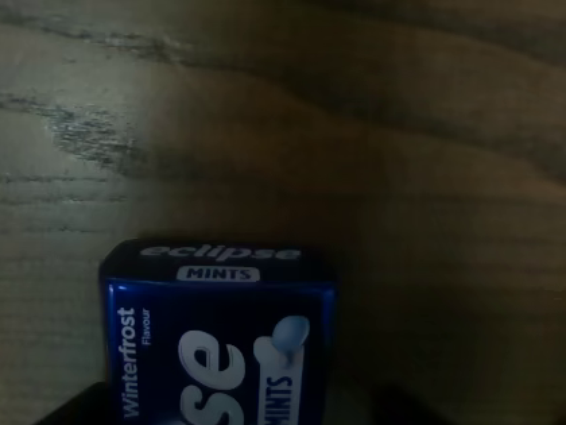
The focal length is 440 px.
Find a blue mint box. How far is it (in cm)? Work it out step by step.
Location: (218, 308)
Opposite edges: (108, 362), (326, 362)
Size in the image = 326 - 108 = 218 px
Real size ≈ 3.7 cm
Distance from the camera = focal length * real size / size in the image = 440 * 3.7 / 218 = 7.5 cm
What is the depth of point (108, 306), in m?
0.072
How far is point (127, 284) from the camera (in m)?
0.071
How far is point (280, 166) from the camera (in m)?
0.087
